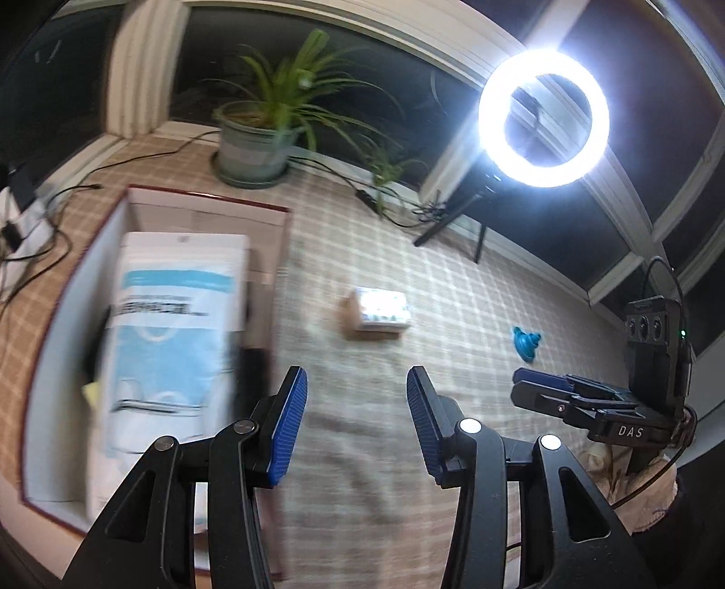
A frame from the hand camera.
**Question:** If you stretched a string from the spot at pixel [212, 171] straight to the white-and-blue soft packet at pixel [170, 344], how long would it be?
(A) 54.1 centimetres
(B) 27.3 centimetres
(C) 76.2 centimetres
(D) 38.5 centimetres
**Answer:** (D) 38.5 centimetres

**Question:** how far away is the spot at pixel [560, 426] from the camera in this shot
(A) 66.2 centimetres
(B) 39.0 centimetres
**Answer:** (B) 39.0 centimetres

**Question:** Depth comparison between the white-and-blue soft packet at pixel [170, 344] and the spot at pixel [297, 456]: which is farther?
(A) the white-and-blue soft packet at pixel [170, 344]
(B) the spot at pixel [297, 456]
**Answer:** (B) the spot at pixel [297, 456]

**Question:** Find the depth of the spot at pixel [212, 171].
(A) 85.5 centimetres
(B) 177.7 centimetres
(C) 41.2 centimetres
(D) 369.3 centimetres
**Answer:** (C) 41.2 centimetres

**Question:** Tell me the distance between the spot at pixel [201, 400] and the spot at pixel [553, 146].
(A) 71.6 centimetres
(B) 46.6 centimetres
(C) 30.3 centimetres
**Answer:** (A) 71.6 centimetres

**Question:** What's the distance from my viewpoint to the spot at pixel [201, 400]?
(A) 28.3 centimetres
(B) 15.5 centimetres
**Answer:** (B) 15.5 centimetres

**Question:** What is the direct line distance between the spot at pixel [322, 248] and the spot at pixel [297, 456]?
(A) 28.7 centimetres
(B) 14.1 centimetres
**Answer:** (A) 28.7 centimetres

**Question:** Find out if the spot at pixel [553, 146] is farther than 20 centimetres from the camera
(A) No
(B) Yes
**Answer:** (B) Yes

